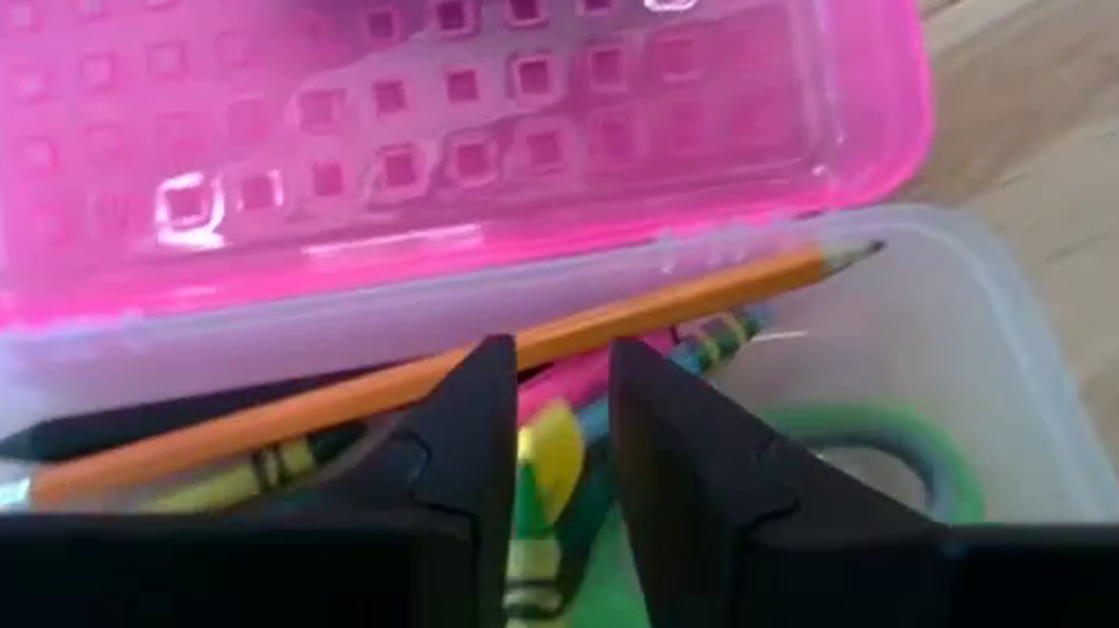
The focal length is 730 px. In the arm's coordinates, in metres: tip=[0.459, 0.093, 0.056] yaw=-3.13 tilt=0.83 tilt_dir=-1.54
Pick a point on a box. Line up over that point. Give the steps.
Box: at (285, 346)
Going straight down, the gripper lands at: (566, 405)
Gap right in the image ≈ -0.056 m
Gap up in the image ≈ 0.018 m
Image right, in the arm's axes = (cos(yaw), sin(yaw)) = (cos(-3.13), sin(-3.13)) = (-1.000, -0.012)
Image up, in the arm's axes = (-sin(yaw), cos(yaw)) = (0.012, -1.000)
Move = gap right × image right + gap up × image up = -0.056 × (-1.000, -0.012) + 0.018 × (0.012, -1.000) = (0.056, -0.017) m
Target = tip + move = (0.459, 0.093) + (0.056, -0.017) = (0.515, 0.076) m
Distance to move = √(0.056² + (-0.017)²) = 0.059 m
Lined up before the move (within 0.02 m)? 0.059 ≥ 0.02, so no
